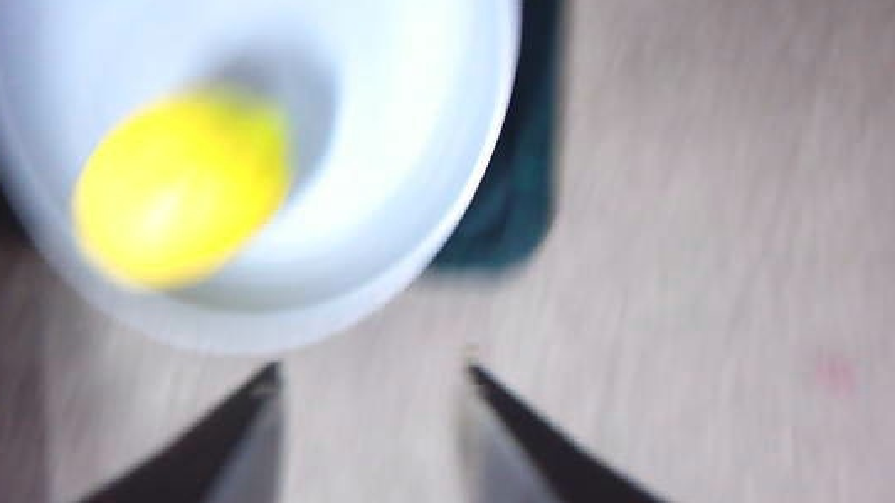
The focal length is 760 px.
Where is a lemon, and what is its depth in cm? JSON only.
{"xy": [187, 177], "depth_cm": 22.3}
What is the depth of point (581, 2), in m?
0.232
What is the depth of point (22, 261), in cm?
33.0
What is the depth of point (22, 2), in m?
0.278
